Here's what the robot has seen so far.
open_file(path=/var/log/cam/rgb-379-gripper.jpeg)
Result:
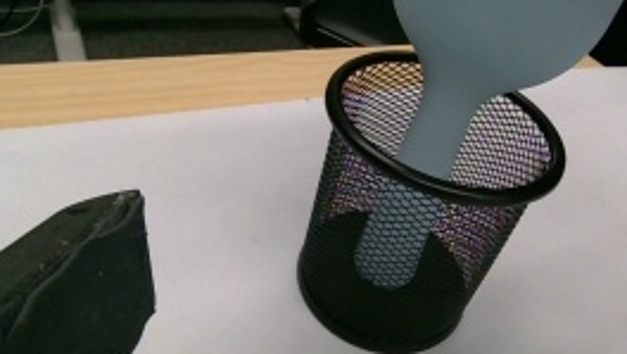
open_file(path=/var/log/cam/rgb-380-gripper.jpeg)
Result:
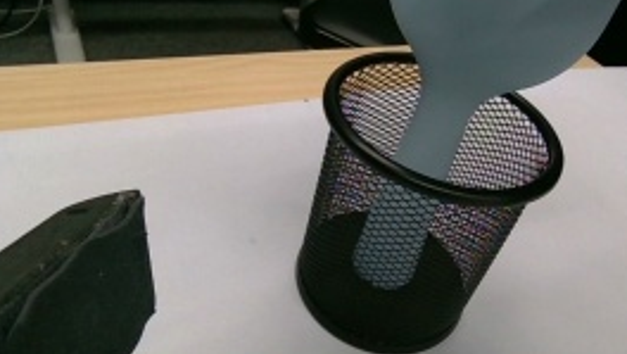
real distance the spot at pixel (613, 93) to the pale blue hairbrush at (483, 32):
38.1 centimeters
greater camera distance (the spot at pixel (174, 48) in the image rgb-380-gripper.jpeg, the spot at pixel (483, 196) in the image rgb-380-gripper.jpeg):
The spot at pixel (174, 48) in the image rgb-380-gripper.jpeg
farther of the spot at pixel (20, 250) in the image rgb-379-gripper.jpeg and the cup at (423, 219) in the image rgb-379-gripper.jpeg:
The cup at (423, 219) in the image rgb-379-gripper.jpeg
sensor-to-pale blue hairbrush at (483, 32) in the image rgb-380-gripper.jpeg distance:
15.6 centimeters
